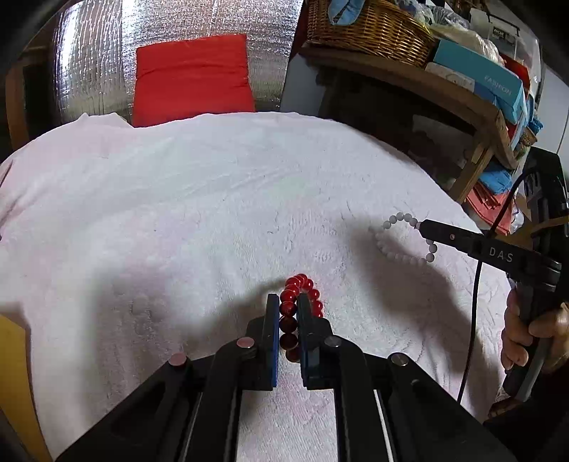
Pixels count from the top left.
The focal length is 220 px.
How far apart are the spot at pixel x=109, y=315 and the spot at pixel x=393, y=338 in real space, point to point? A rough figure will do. 0.24 m
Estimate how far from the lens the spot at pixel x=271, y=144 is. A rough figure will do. 0.36 m
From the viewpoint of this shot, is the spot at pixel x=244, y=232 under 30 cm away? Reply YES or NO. YES
